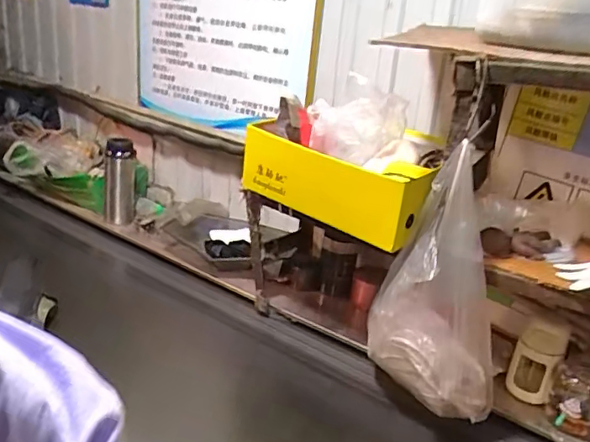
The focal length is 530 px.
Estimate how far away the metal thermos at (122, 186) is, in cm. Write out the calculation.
Opposite edges: (120, 137), (119, 225)
True size across the view: about 23.5 cm
Size in the image = sqrt((120 - 119)^2 + (225 - 137)^2) = 88 px
Depth = focal length * true size / size in the image = 530 * 23.5 / 88 = 141.5 cm
